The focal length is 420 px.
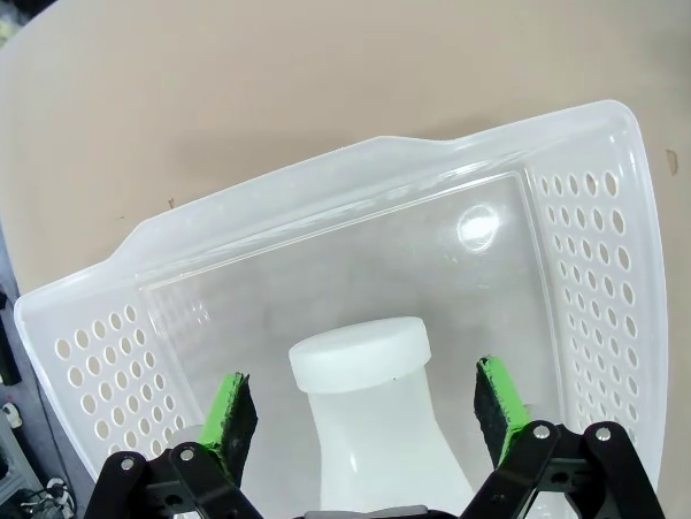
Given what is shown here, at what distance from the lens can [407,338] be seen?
0.136m

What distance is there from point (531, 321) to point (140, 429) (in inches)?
7.18

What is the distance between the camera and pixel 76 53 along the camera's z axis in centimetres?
16.9

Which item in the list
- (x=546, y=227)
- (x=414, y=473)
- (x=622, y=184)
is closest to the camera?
(x=622, y=184)

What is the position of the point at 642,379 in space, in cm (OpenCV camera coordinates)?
(10.0, 4.0, 11.1)

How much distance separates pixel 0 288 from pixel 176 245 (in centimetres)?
163.8

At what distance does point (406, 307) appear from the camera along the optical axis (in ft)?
0.589

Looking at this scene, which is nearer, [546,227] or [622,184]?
[622,184]

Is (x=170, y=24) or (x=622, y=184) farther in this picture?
(x=170, y=24)

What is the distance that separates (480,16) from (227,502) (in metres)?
0.197

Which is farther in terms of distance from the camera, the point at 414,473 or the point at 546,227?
the point at 546,227

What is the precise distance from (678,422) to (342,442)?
215mm

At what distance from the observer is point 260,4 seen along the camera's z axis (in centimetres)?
16.0

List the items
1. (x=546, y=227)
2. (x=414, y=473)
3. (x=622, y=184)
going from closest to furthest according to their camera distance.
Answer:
1. (x=622, y=184)
2. (x=414, y=473)
3. (x=546, y=227)

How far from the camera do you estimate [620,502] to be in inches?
2.54

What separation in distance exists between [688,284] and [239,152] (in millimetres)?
236

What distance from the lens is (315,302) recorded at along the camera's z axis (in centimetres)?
18.2

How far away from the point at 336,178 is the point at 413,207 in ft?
0.259

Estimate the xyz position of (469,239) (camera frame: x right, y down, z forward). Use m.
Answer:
(0.053, -0.008, 0.172)

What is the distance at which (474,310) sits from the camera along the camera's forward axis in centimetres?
17.8

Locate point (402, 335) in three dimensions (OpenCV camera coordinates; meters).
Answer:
(0.019, 0.025, 0.136)

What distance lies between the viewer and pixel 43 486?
1266 millimetres

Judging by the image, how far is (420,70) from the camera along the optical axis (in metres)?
0.162
